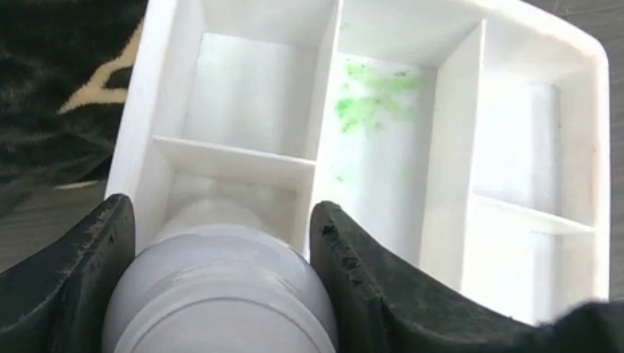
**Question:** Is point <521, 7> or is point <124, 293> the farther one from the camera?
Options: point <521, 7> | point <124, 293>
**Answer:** point <521, 7>

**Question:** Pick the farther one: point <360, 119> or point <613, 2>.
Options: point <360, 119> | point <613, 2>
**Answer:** point <613, 2>

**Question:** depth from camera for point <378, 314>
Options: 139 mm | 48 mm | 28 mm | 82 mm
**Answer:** 82 mm

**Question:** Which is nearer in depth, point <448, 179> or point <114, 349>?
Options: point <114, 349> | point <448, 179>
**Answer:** point <114, 349>

